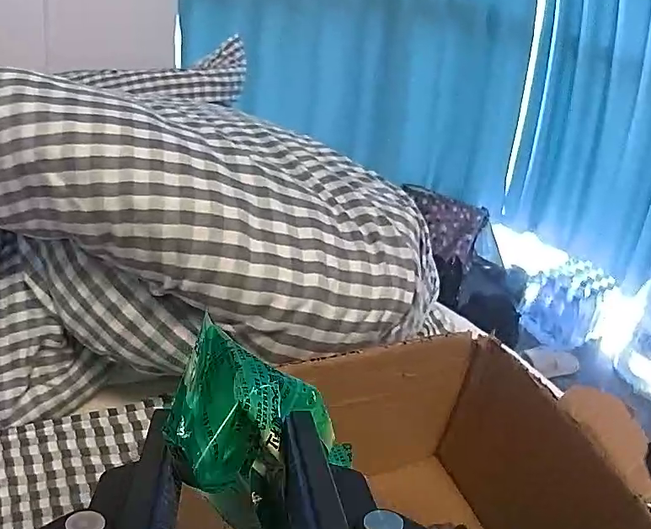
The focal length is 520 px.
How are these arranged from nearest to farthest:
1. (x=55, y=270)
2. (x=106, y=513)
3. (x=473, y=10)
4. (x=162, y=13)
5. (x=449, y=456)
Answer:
(x=106, y=513)
(x=55, y=270)
(x=449, y=456)
(x=162, y=13)
(x=473, y=10)

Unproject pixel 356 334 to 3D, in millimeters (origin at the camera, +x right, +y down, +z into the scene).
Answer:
(24, 52, 386)

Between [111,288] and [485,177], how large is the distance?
2.11 m

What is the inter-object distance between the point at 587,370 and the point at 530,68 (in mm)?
1279

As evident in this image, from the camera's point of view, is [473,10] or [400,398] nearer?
[400,398]

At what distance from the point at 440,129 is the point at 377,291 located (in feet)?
5.78

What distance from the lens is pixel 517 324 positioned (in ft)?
5.66

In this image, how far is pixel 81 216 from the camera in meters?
0.32

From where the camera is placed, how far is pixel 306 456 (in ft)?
0.31

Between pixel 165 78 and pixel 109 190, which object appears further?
pixel 165 78

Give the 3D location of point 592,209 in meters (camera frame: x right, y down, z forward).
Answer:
(1.171, -0.248, 2.046)

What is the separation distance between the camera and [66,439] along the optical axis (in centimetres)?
42.8

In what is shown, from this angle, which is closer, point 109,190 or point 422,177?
point 109,190

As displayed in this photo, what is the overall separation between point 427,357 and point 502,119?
6.529ft

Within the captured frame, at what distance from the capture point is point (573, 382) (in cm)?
156.3

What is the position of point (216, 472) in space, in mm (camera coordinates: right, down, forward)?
(-23, 46, 106)

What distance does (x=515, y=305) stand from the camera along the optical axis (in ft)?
5.98

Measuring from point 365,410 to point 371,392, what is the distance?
0.02 meters

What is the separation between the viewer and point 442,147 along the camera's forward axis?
2063 mm

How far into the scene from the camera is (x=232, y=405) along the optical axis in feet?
0.36

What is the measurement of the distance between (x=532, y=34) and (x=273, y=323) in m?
2.15

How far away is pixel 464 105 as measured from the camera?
1995 mm

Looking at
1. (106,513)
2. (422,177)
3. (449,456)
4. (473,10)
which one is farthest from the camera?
(422,177)
